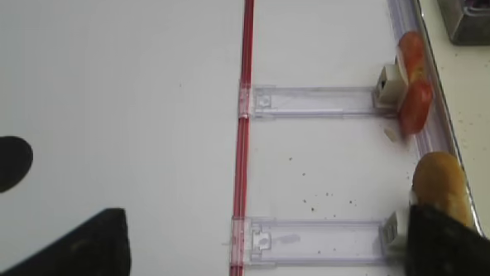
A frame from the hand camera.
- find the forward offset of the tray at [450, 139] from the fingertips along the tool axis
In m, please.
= 0.235
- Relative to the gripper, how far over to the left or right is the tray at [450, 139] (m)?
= 0.166 to the right
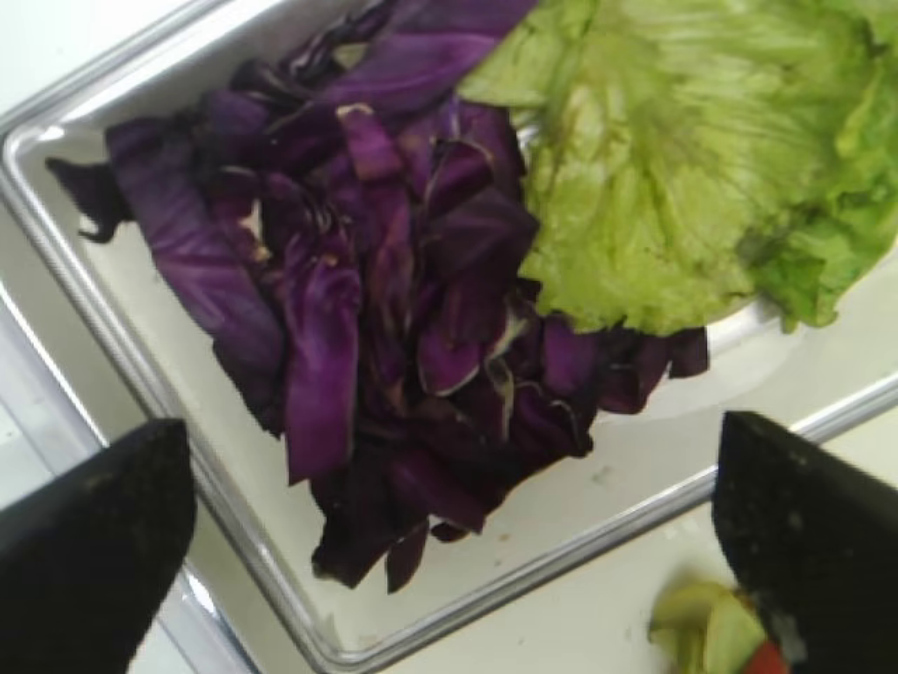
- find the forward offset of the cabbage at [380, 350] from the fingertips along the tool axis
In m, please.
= 0.043
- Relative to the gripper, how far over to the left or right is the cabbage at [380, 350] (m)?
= 0.017 to the left
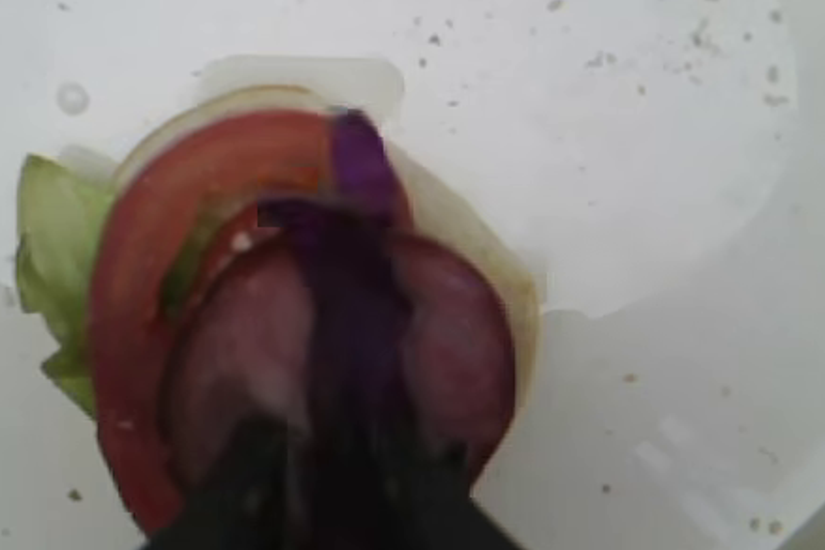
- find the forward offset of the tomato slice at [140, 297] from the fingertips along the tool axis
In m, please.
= 0.041
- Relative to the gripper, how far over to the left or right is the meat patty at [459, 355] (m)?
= 0.022 to the right
